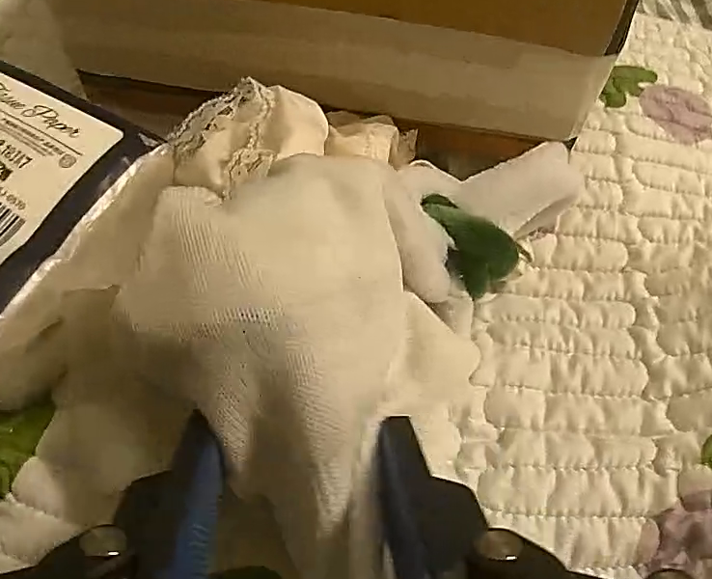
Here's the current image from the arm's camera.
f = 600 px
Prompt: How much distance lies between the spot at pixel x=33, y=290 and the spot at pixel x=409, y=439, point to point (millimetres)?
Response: About 90 mm.

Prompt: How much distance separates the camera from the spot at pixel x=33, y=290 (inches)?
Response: About 4.9 in.

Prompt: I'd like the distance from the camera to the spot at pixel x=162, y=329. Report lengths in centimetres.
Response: About 10.7 cm.

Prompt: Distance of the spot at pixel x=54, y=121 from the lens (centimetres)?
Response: About 14.3 cm.

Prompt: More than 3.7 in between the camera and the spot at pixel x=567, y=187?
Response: Yes.

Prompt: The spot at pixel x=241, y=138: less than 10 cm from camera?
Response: No.

